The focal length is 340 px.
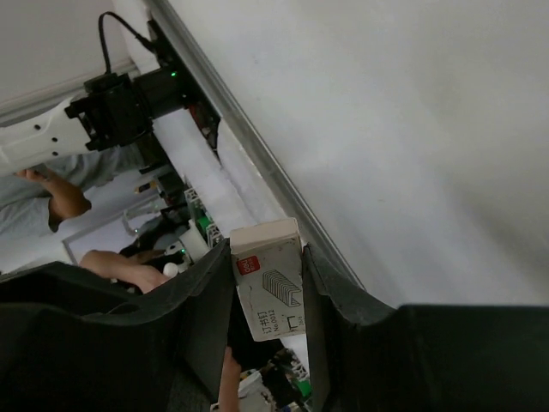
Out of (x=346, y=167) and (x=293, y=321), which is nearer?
(x=293, y=321)

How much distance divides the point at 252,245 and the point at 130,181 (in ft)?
8.421

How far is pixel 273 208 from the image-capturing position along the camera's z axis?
1.391 feet

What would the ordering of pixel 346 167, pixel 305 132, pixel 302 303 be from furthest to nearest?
pixel 305 132 > pixel 346 167 > pixel 302 303

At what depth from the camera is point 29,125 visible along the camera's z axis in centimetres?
40.0

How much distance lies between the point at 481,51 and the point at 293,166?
0.213 meters

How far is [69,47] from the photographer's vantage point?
65.8 centimetres

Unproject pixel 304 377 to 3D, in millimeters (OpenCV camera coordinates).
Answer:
(57, 433, 834)

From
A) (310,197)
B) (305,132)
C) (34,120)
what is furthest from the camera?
(34,120)

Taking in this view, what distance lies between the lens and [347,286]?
0.092 m

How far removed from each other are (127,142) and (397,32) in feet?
1.277

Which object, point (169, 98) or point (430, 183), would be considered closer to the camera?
point (430, 183)

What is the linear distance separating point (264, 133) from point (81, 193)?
3.478 feet

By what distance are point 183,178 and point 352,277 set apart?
794mm

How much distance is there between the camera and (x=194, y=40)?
396 mm

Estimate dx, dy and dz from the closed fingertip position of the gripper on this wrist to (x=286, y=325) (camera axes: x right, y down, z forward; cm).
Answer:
(0.8, 3.7, 0.4)

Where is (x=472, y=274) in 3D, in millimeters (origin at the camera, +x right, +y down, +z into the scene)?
(111, 41, 195)

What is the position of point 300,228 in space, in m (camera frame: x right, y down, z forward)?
(0.021, 0.028, 0.381)

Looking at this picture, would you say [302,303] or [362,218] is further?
[362,218]

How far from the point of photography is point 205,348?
95mm

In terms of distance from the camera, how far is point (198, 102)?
0.461 metres

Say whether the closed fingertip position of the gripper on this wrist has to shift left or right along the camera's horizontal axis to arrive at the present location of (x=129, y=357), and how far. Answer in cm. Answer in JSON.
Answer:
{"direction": "left", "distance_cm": 1.8}

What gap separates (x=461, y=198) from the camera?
177mm

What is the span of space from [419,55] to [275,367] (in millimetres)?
1039

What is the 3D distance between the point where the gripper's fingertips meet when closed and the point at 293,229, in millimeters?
20

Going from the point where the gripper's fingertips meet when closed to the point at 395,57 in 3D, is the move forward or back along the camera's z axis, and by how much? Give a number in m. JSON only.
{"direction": "forward", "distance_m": 0.020}

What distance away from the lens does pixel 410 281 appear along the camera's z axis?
0.254 meters
